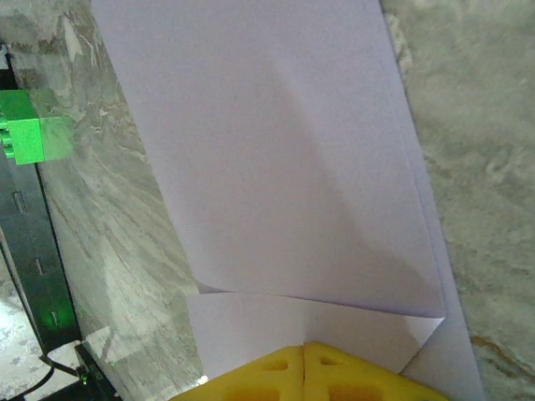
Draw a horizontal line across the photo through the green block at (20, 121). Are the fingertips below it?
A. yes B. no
A
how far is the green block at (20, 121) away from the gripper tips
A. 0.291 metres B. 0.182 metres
A
